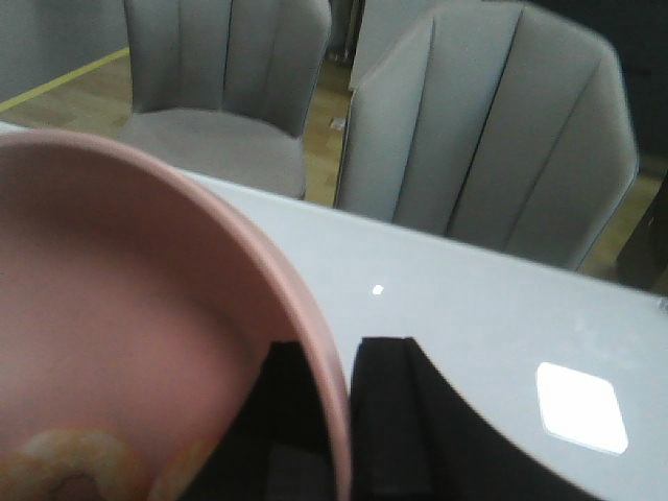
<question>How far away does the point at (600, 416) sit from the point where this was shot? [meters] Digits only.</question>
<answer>0.401</answer>
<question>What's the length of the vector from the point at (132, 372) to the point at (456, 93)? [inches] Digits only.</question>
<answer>35.5</answer>
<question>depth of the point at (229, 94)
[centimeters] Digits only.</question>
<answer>146.1</answer>
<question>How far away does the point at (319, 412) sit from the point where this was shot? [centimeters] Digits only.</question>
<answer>8.6</answer>
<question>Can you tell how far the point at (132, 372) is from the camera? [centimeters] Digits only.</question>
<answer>15.2</answer>
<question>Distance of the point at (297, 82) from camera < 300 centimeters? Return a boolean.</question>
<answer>true</answer>
